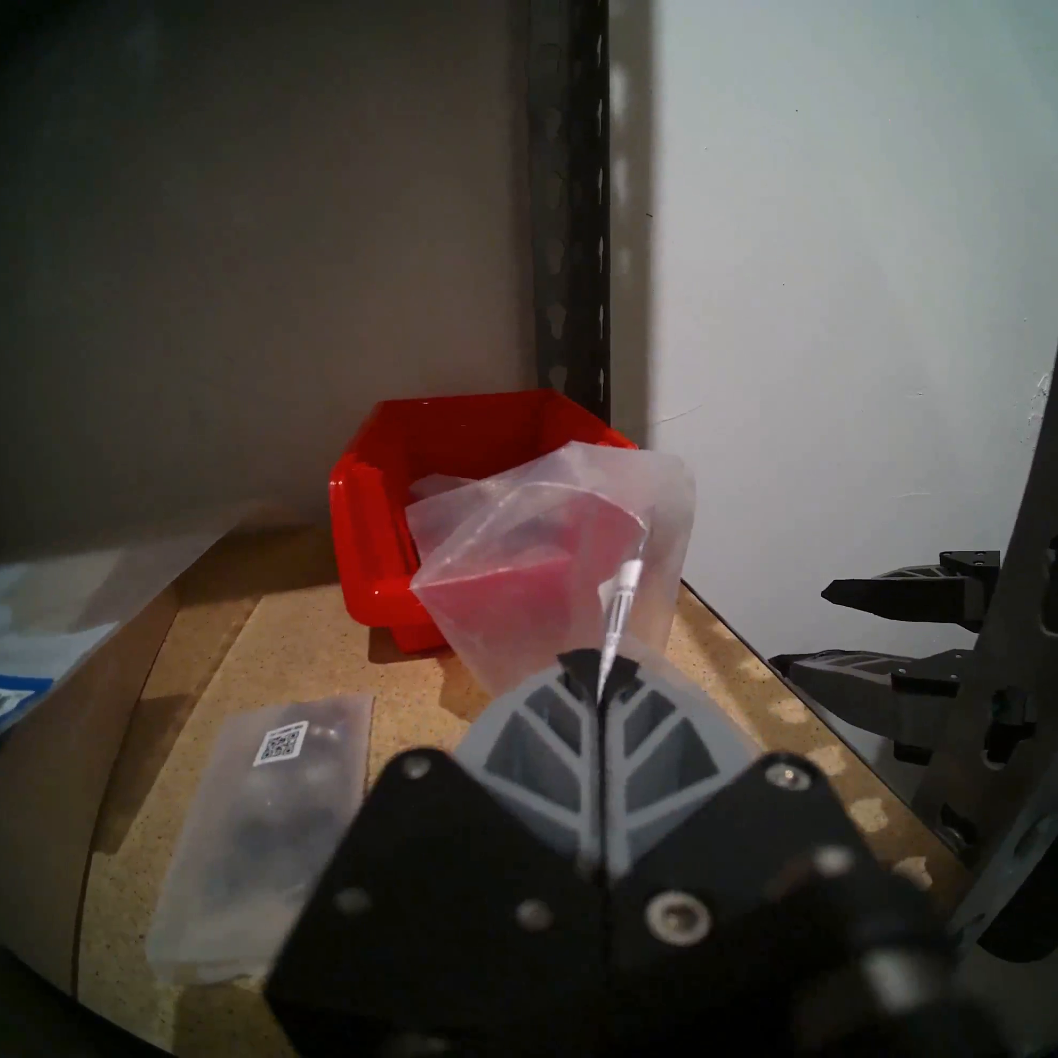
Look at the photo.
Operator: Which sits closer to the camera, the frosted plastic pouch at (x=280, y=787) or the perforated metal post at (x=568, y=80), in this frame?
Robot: In the comparison between the frosted plastic pouch at (x=280, y=787) and the perforated metal post at (x=568, y=80), the closer to the camera is the frosted plastic pouch.
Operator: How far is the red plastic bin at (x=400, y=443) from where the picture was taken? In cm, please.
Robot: From where the picture was taken, the red plastic bin at (x=400, y=443) is about 27.5 cm away.
